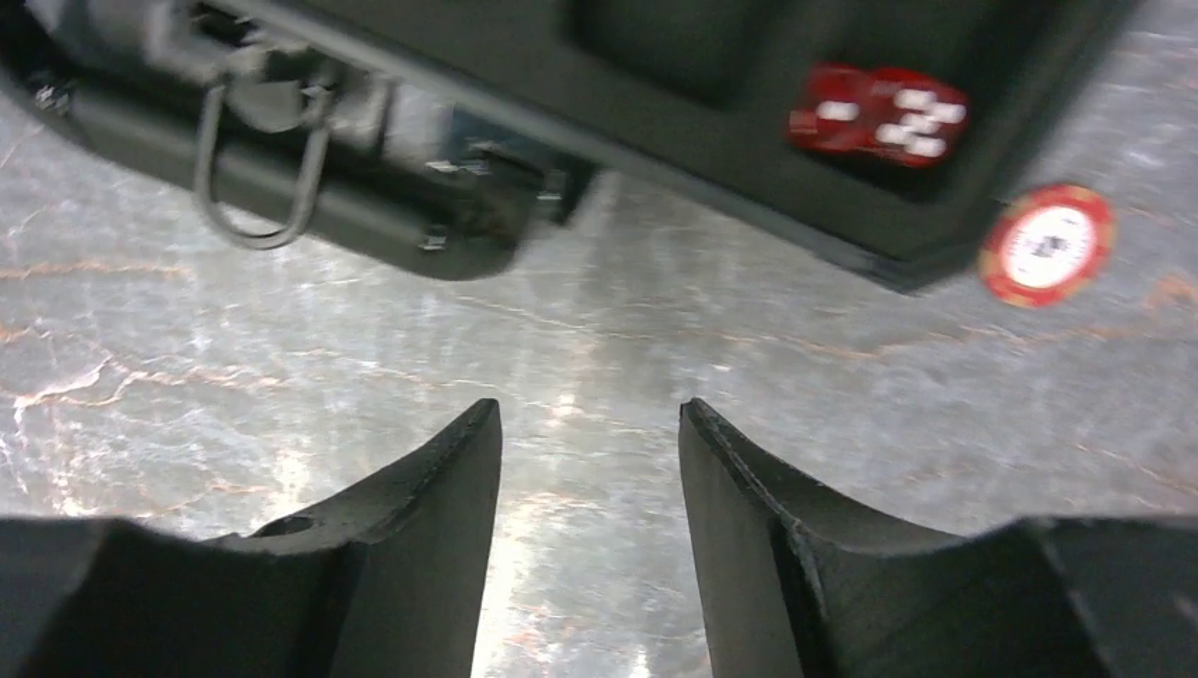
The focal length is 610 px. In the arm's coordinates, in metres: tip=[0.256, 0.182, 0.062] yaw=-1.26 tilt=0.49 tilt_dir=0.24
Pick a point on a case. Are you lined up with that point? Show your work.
Case: pixel (678, 86)
Going straight down, the gripper lands at: (584, 326)
Gap right in the picture ≈ 0.019 m
Gap up in the picture ≈ 0.073 m
Picture right, in the arm's axes = (cos(yaw), sin(yaw)) = (cos(-1.26), sin(-1.26)) = (0.306, -0.952)
Picture up, in the arm's axes = (-sin(yaw), cos(yaw)) = (0.952, 0.306)
Move = gap right * picture right + gap up * picture up = 0.019 * (0.306, -0.952) + 0.073 * (0.952, 0.306) = (0.075, 0.004) m
New position = tip + move = (0.256, 0.182) + (0.075, 0.004) = (0.331, 0.186) m
Length of the move = sqrt(0.075^2 + 0.004^2) = 0.075 m
Lined up (within 0.02 m)? 0.075 >= 0.02, so no
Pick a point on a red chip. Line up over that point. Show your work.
Red chip: pixel (1047, 245)
Going straight down, the gripper lands at: (584, 326)
Gap right in the picture ≈ 0.148 m
Gap up in the picture ≈ 0.027 m
Picture right, in the arm's axes = (cos(yaw), sin(yaw)) = (cos(-1.26), sin(-1.26)) = (0.306, -0.952)
Picture up, in the arm's axes = (-sin(yaw), cos(yaw)) = (0.952, 0.306)
Move = gap right * picture right + gap up * picture up = 0.148 * (0.306, -0.952) + 0.027 * (0.952, 0.306) = (0.071, -0.133) m
New position = tip + move = (0.256, 0.182) + (0.071, -0.133) = (0.327, 0.049) m
Length of the move = sqrt(0.071^2 + (-0.133)^2) = 0.151 m
Lined up to begin with (within 0.02 m)? 0.151 >= 0.02, so no
